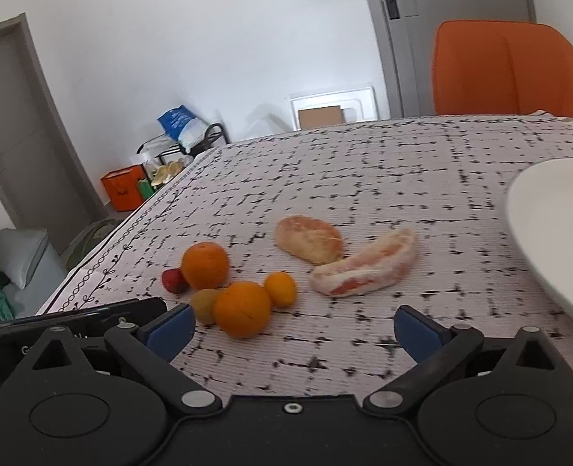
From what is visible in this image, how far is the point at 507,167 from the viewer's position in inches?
10.97

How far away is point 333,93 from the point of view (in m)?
1.581

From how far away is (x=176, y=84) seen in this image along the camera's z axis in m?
1.813

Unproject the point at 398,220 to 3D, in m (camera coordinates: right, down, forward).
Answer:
(0.096, -0.011, 0.264)

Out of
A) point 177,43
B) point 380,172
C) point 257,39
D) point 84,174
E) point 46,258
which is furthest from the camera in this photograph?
point 84,174

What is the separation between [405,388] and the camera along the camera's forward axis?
59 mm

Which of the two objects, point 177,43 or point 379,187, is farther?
point 177,43

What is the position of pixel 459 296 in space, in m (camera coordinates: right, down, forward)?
(0.113, 0.041, 0.184)

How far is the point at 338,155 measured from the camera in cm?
39.9

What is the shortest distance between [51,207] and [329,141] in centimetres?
254.1

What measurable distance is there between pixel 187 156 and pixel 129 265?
1.735 meters

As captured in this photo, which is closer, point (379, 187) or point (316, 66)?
point (379, 187)

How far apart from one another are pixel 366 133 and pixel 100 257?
40.5 centimetres

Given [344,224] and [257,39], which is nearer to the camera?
[344,224]

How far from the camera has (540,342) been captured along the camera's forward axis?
64 mm

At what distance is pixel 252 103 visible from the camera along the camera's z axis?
5.792ft

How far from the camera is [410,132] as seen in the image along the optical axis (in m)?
0.411

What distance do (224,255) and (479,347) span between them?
210 mm

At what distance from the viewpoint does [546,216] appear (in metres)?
0.190

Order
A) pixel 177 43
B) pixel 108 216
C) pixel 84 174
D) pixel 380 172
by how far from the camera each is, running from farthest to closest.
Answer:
pixel 108 216 → pixel 84 174 → pixel 177 43 → pixel 380 172

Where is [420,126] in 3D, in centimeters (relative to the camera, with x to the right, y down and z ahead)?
(19.5, -15.5, 42.0)

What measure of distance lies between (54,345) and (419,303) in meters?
0.196

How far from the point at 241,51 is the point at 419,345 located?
184.6 cm
